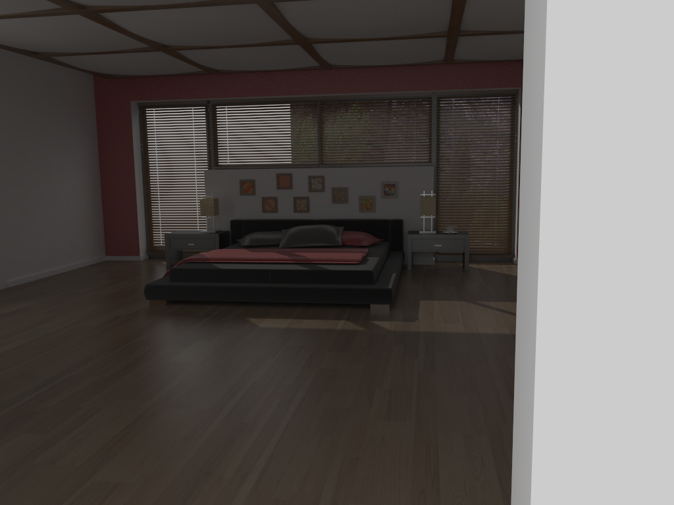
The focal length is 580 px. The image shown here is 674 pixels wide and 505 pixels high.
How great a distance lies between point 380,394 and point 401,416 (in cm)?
29

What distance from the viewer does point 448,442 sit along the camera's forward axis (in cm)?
247

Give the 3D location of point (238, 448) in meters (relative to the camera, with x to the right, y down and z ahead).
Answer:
(-0.41, 0.82, 2.45)

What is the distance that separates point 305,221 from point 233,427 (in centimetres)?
465

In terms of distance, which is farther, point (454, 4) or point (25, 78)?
point (25, 78)

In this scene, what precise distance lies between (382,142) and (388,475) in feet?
18.4

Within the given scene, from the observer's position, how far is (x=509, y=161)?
720cm

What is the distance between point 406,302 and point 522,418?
4.17 metres

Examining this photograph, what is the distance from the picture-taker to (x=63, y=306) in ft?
17.0

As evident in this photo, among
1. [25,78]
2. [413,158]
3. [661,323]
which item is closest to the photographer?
[661,323]

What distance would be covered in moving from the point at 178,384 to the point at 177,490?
1123 mm

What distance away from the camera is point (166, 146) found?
7852 millimetres

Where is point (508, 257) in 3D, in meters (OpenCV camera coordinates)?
(2.15, 0.06, 7.33)

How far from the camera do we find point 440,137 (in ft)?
23.7

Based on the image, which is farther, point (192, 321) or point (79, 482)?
point (192, 321)

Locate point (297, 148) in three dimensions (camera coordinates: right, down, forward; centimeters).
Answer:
(-52, -135, 758)

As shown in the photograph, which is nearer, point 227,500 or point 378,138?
point 227,500

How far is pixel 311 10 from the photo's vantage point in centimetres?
440

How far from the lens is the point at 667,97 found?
2.64ft

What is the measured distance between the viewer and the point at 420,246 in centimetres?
674

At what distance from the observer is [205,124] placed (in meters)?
7.67

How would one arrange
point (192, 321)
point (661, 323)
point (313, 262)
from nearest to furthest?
point (661, 323) < point (192, 321) < point (313, 262)

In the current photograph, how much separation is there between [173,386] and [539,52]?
110 inches
